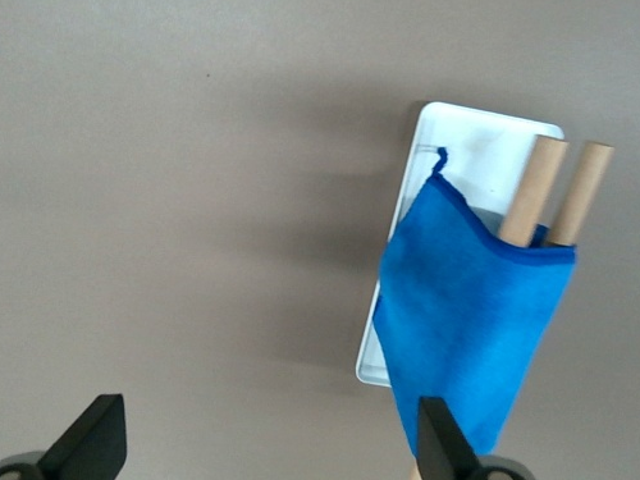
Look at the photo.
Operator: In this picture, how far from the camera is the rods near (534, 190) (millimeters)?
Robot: 294
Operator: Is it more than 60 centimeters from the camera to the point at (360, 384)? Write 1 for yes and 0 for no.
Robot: 0
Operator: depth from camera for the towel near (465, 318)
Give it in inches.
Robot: 11.7
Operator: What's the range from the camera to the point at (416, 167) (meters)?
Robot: 0.386
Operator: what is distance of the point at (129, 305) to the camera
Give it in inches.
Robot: 16.5
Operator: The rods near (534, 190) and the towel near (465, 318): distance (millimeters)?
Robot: 85
